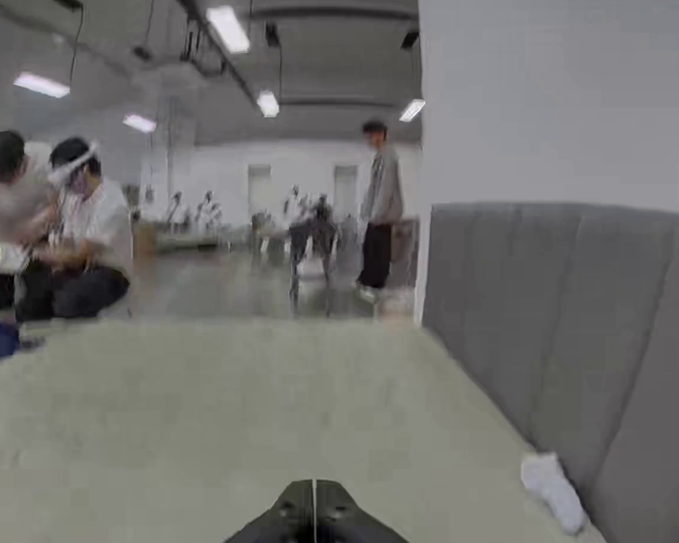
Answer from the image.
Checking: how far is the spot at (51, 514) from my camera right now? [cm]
~23.5 cm
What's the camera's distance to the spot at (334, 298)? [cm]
~343.5 cm
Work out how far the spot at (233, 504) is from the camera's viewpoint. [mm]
~321 mm
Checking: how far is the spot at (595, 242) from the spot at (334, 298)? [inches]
~122.5 in
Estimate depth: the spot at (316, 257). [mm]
~3271 mm
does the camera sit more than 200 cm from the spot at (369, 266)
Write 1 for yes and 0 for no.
1
